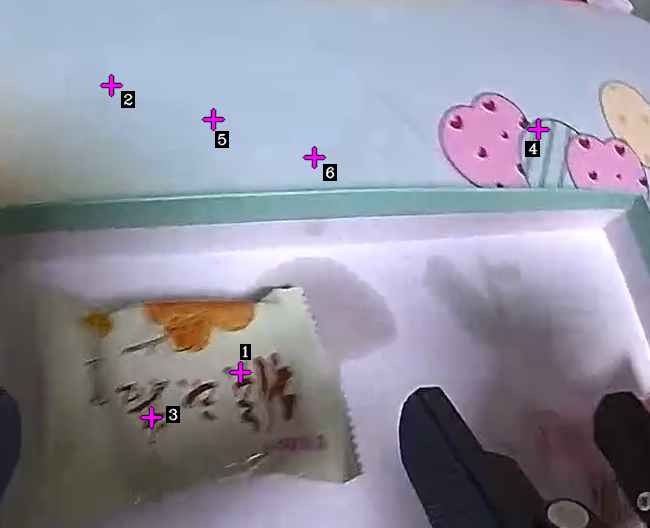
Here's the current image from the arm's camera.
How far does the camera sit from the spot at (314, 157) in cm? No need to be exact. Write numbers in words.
Twenty-four centimetres.

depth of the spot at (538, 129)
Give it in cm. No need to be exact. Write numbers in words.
Thirty centimetres.

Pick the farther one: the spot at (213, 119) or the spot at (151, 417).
The spot at (213, 119).

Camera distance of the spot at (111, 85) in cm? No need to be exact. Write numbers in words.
Twenty-two centimetres.

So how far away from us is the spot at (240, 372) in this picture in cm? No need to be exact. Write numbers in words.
Sixteen centimetres.

